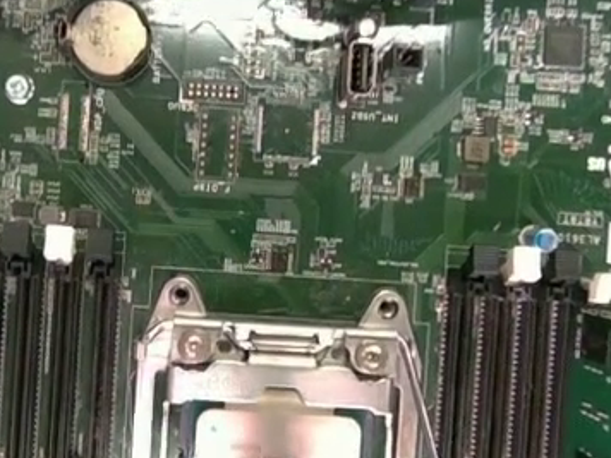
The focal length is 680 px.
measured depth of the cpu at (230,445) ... 0.175 m
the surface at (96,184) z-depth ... 0.178 m
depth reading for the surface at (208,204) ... 0.182 m
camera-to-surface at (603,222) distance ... 0.197 m
